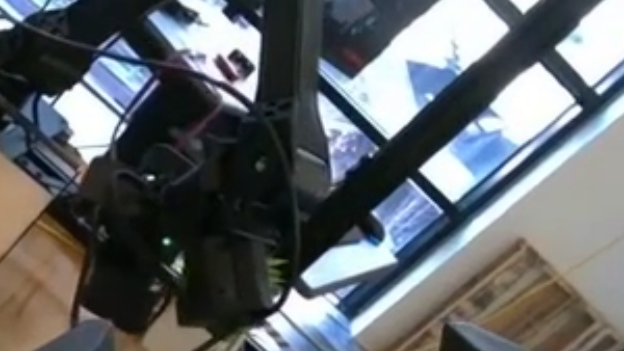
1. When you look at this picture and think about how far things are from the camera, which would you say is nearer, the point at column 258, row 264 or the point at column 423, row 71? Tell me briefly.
The point at column 258, row 264 is closest.
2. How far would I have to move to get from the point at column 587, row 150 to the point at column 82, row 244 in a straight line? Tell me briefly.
I'd say 3.07 meters.
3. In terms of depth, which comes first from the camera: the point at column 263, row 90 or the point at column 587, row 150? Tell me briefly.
The point at column 263, row 90 is nearer.
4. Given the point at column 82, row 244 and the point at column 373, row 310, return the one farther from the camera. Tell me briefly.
The more distant is the point at column 373, row 310.
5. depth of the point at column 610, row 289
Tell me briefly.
The point at column 610, row 289 sits about 3.34 meters away.
